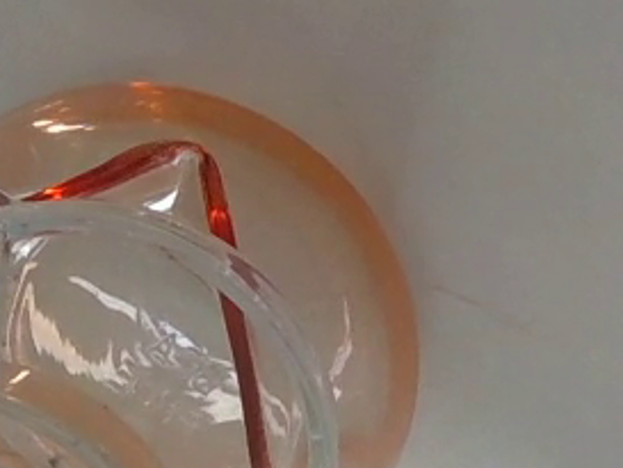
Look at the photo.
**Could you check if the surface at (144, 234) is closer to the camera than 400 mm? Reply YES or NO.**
YES

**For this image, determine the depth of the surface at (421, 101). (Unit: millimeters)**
Around 175 mm.

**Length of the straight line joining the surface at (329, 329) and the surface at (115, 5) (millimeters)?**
The distance is about 76 mm.

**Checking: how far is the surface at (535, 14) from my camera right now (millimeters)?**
Maybe 170 mm.

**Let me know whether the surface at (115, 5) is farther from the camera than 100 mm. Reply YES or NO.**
YES

